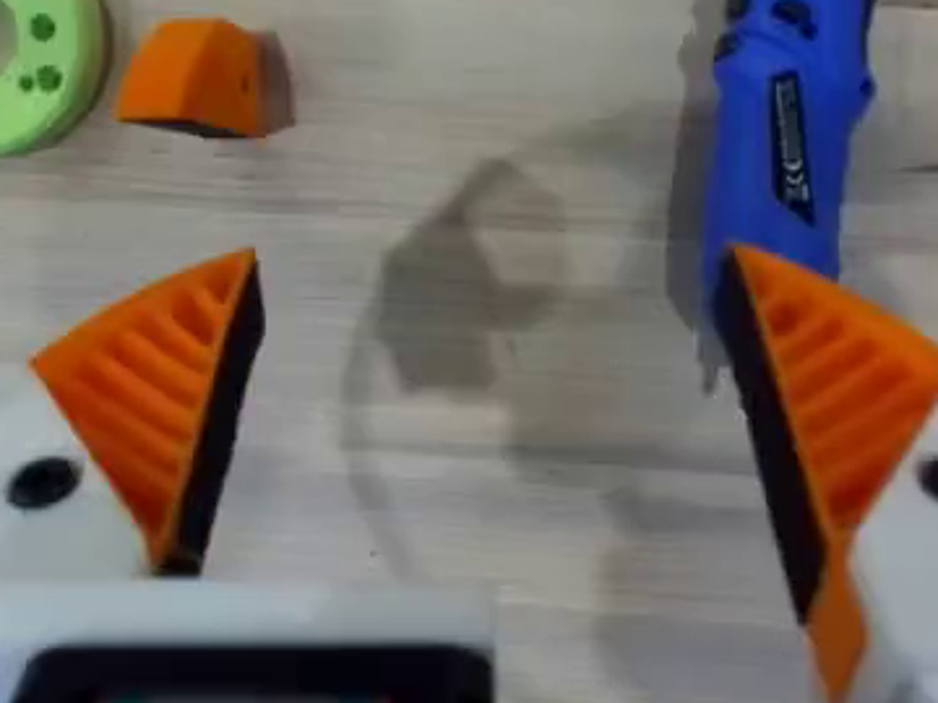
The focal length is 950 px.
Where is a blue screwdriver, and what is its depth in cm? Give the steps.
Position in the image: (795, 63)
Opposite edges: (716, 48), (869, 60)
Span in pixels = √((869 - 716)² + (60 - 48)²) = 153 px
Real span ≈ 5.1 cm
Distance = focal length · real span / span in pixels = 950 · 5.1 / 153 = 31.7 cm
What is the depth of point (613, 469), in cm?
36.8
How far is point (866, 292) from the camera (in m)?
0.361
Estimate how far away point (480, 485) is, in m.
0.371
